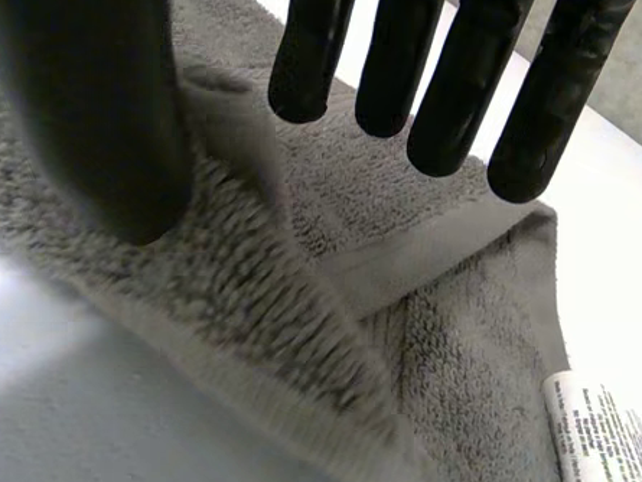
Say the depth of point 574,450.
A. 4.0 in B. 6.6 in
B
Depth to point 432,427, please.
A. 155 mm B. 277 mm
A
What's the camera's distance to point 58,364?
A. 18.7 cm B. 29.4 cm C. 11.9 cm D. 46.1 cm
C
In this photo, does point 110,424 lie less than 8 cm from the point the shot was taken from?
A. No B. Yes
A
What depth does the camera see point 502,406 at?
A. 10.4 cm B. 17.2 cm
B
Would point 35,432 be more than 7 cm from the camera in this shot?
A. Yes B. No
A
